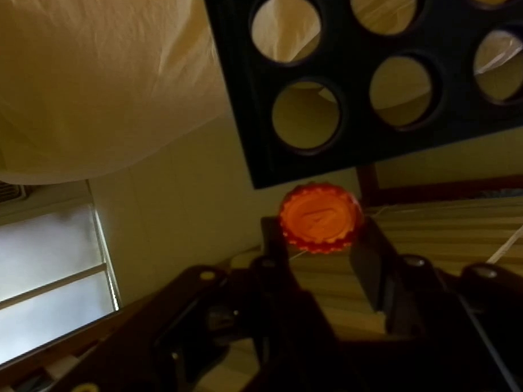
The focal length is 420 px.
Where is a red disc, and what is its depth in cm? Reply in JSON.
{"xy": [318, 218], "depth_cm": 15.8}
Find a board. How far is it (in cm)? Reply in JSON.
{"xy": [345, 57], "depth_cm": 14.2}
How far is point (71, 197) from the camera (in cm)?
123.9
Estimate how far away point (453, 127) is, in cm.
14.2
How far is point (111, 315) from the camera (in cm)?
127.3
